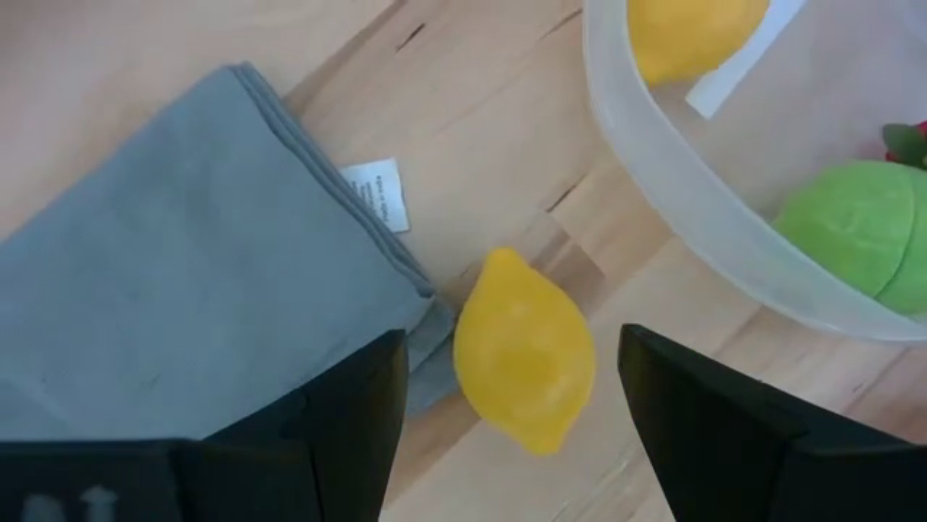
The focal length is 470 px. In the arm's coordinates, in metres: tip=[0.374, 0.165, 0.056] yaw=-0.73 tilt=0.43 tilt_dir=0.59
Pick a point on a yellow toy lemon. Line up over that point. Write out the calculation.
Yellow toy lemon: pixel (523, 340)
Spot straight below the gripper: (494, 339)
Gap right in the image ≈ 0.007 m
Gap up in the image ≈ 0.000 m
Image right, in the arm's axes = (cos(yaw), sin(yaw)) = (cos(-0.73), sin(-0.73)) = (0.745, -0.667)
Image up, in the arm's axes = (-sin(yaw), cos(yaw)) = (0.667, 0.745)
Move = gap right × image right + gap up × image up = 0.007 × (0.745, -0.667) + 0.000 × (0.667, 0.745) = (0.005, -0.005) m
Goal = tip + move = (0.374, 0.165) + (0.005, -0.005) = (0.379, 0.160) m
Distance to move = √(0.005² + (-0.005)²) = 0.007 m
Lined up to begin with (within 0.02 m)? 0.007 < 0.02, so yes
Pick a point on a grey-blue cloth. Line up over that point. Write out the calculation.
Grey-blue cloth: pixel (207, 273)
Spot straight below the gripper: (494, 339)
Gap right in the image ≈ -0.089 m
Gap up in the image ≈ 0.020 m
Image right, in the arm's axes = (cos(yaw), sin(yaw)) = (cos(-0.73), sin(-0.73)) = (0.745, -0.667)
Image up, in the arm's axes = (-sin(yaw), cos(yaw)) = (0.667, 0.745)
Move = gap right × image right + gap up × image up = -0.089 × (0.745, -0.667) + 0.020 × (0.667, 0.745) = (-0.053, 0.074) m
Goal = tip + move = (0.374, 0.165) + (-0.053, 0.074) = (0.321, 0.239) m
Distance to move = √((-0.053)² + 0.074²) = 0.091 m
Lined up to begin with (within 0.02 m)? 0.091 ≥ 0.02, so no
